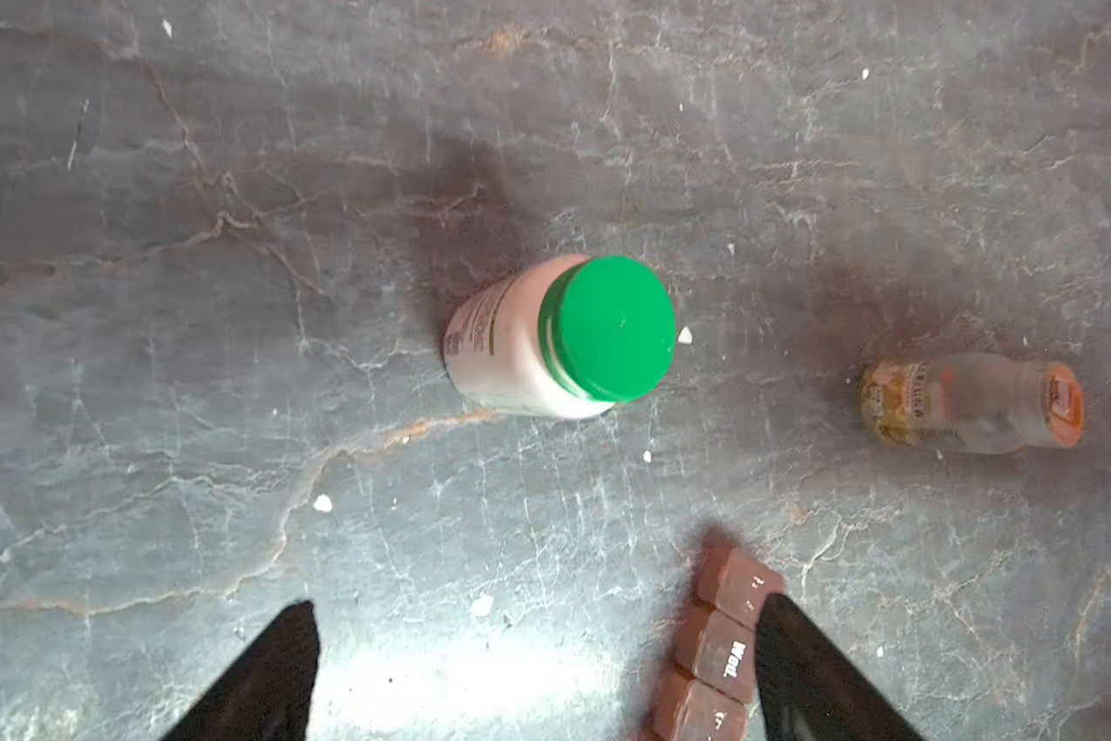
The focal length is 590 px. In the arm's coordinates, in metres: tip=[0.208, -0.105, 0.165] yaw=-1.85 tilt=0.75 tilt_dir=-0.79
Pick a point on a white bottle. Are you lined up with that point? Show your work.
White bottle: at (563, 338)
Spot straight below the gripper: (365, 499)
Offset right in the picture ≈ 0.033 m
Offset up in the picture ≈ 0.051 m
Picture right, in the arm's axes = (cos(yaw), sin(yaw)) = (cos(-1.85), sin(-1.85)) = (-0.276, -0.961)
Picture up, in the arm's axes = (-sin(yaw), cos(yaw)) = (0.961, -0.276)
Move = offset right × picture right + offset up × picture up = 0.033 × (-0.276, -0.961) + 0.051 × (0.961, -0.276) = (0.040, -0.046) m
Target = tip + move = (0.208, -0.105) + (0.040, -0.046) = (0.248, -0.151) m
Distance to move = √(0.040² + (-0.046)²) = 0.061 m
Lined up (within 0.02 m)? 0.061 ≥ 0.02, so no
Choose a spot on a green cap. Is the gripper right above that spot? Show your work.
Green cap: at (609, 317)
Spot straight below the gripper: (365, 499)
Offset right in the picture ≈ 0.048 m
Offset up in the picture ≈ 0.057 m
Picture right, in the arm's axes = (cos(yaw), sin(yaw)) = (cos(-1.85), sin(-1.85)) = (-0.276, -0.961)
Picture up, in the arm's axes = (-sin(yaw), cos(yaw)) = (0.961, -0.276)
Move = offset right × picture right + offset up × picture up = 0.048 × (-0.276, -0.961) + 0.057 × (0.961, -0.276) = (0.042, -0.062) m
Target = tip + move = (0.208, -0.105) + (0.042, -0.062) = (0.250, -0.167) m
Distance to move = √(0.042² + (-0.062)²) = 0.075 m
Lined up (within 0.02 m)? 0.075 ≥ 0.02, so no
